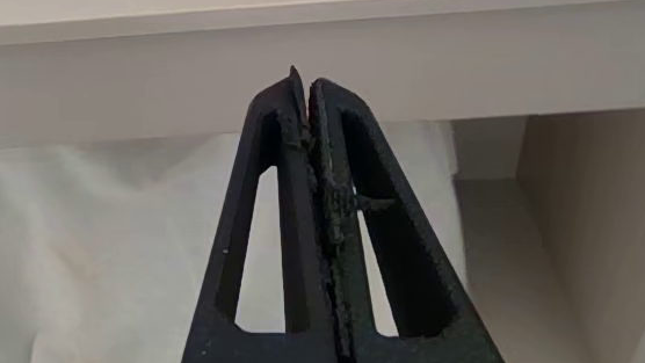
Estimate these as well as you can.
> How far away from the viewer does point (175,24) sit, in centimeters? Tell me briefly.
Point (175,24) has a depth from the camera of 44.3cm.
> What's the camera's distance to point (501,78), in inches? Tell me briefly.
Relative to the camera, point (501,78) sits at a depth of 19.8in.
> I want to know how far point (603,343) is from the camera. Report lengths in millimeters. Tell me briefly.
Point (603,343) has a depth from the camera of 817mm.
